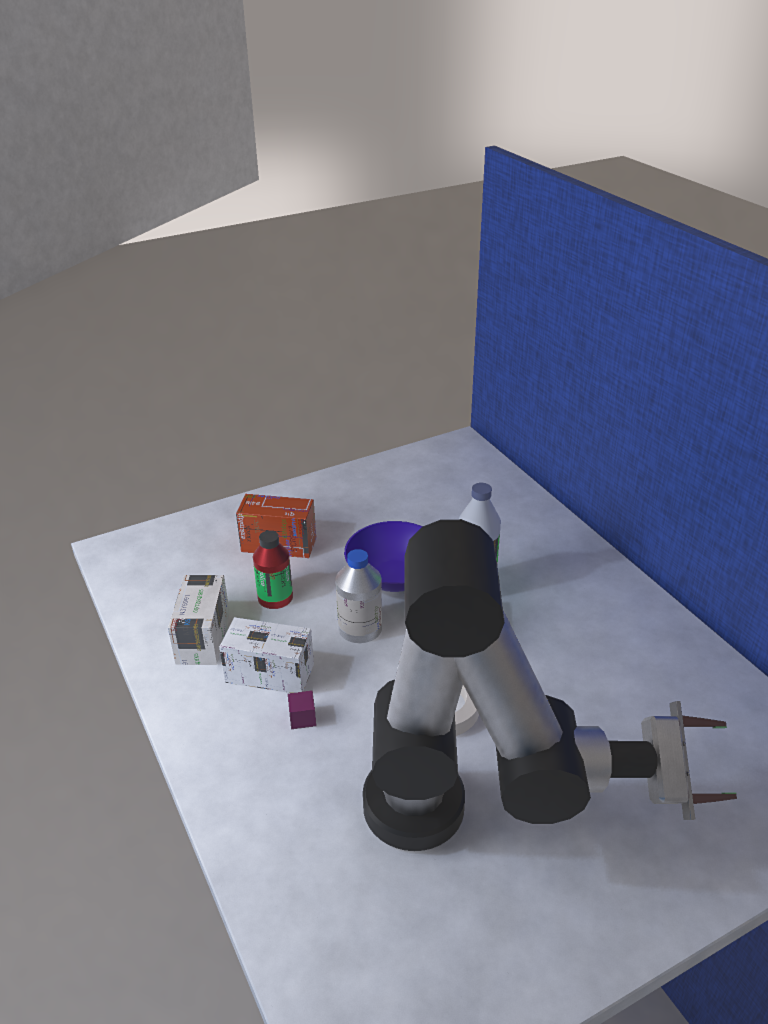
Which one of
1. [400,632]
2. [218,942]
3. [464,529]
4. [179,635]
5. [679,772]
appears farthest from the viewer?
[218,942]

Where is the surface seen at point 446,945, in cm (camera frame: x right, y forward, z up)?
(6.9, 100.7, -48.0)

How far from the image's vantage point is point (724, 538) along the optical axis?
1336 mm

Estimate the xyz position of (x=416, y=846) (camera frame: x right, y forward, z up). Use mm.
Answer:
(39, 1092, -401)

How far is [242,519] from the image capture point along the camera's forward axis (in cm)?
152.8

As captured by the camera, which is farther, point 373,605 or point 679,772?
point 373,605

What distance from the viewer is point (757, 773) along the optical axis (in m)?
1.188

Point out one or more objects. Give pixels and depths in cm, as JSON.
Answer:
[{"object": "box", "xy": [199, 620], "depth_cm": 132.3}]

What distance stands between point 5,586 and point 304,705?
6.638ft

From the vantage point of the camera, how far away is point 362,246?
5.382 meters

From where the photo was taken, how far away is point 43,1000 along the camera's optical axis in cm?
187.8

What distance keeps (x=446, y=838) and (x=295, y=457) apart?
99.99 inches

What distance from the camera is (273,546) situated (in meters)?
1.398

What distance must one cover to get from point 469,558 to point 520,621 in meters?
0.557

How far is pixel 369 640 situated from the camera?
1.391 metres

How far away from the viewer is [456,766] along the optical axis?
102.4 cm

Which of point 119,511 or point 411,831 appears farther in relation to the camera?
point 119,511

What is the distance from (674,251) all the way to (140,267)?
4400 mm
